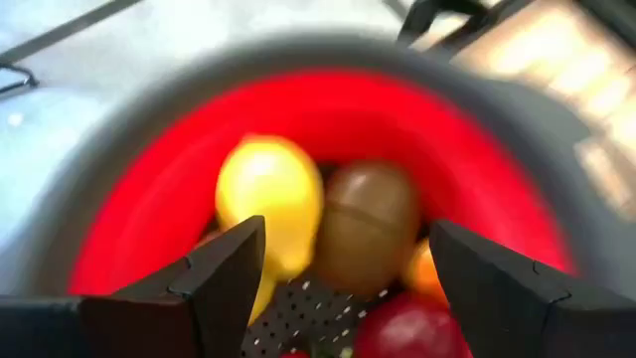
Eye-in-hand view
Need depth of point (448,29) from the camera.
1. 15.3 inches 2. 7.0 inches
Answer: 1
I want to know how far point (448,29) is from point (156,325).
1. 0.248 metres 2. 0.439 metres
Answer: 2
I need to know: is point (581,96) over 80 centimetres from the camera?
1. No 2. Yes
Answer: 1
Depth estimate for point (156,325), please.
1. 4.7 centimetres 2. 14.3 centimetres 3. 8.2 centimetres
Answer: 1
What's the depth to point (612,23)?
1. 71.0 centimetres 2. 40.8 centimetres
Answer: 2
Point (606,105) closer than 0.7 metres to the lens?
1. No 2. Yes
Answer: 2
